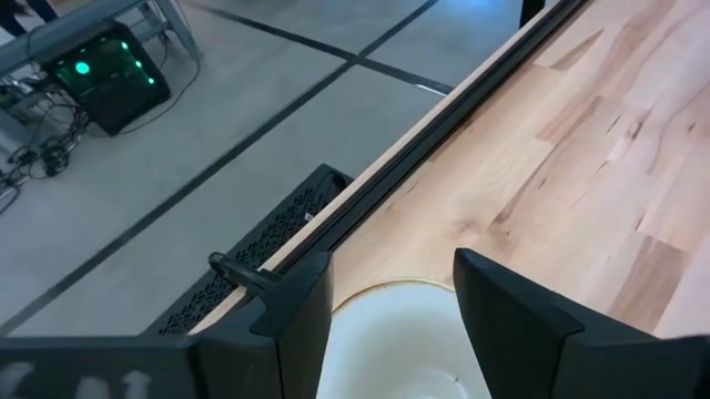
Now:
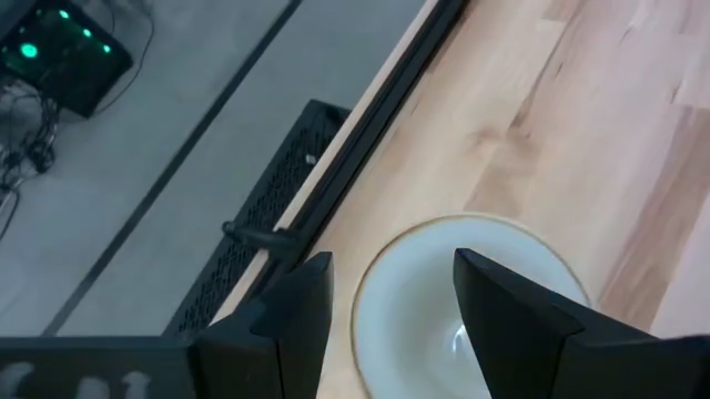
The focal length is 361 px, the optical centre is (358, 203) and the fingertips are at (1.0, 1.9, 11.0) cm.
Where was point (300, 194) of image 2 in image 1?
[290, 242]
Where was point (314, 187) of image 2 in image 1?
[305, 239]
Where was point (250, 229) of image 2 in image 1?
[235, 264]
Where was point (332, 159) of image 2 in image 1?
[327, 217]
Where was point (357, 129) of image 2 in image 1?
[356, 195]
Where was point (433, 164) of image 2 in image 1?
[417, 241]
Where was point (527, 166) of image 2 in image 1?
[502, 260]
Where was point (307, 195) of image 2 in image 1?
[297, 244]
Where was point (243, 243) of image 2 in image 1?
[224, 276]
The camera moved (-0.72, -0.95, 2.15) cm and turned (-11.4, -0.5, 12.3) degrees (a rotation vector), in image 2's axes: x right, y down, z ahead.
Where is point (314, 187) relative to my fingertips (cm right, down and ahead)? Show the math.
Match in image 1: (305, 239)
Lens distortion: small
With the camera's turn undone = (305, 239) rotated by (11.4, 0.5, -12.3) degrees = (310, 178)
Disparity in y = 178 - 187 = -9 px, too small to triangulate
Depth: about 31.2 cm
Right of the camera = (x - centre x) * depth / focal length = (314 - 358) * 31.2 / 361 = -3.8 cm
Down from the camera = (y - centre y) * depth / focal length = (187 - 203) * 31.2 / 361 = -1.4 cm
Offset = (right, down, depth) - fingertips = (-3.8, -1.4, 31.2) - (1.0, 1.9, 11.0) = (-4.8, -3.3, 20.2) cm
Between the fingers? no
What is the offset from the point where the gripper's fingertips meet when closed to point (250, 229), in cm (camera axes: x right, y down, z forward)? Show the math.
Match in image 1: (235, 264)
Lens distortion: small
With the camera's turn undone = (235, 264) rotated by (11.4, 0.5, -12.3) degrees = (249, 216)
Disparity in y = 216 - 229 = -13 px
Pixels from centre = 216 - 203 = 13 px
Depth = (focal length * move down - pixels from centre * move ahead) / disparity = (361 * (-0.95) - 13 * 2.15) / (-13) = (-342.95 - 27.95) / (-13) = -370.9 / (-13) = 28.5 cm
Right of the camera = (x - centre x) * depth / focal length = (250 - 358) * 28.5 / 361 = -8.5 cm
Down from the camera = (y - centre y) * depth / focal length = (229 - 203) * 28.5 / 361 = 2.1 cm
Offset = (right, down, depth) - fingertips = (-8.5, 2.1, 28.5) - (1.0, 1.9, 11.0) = (-9.5, 0.2, 17.5) cm
Between the fingers? no
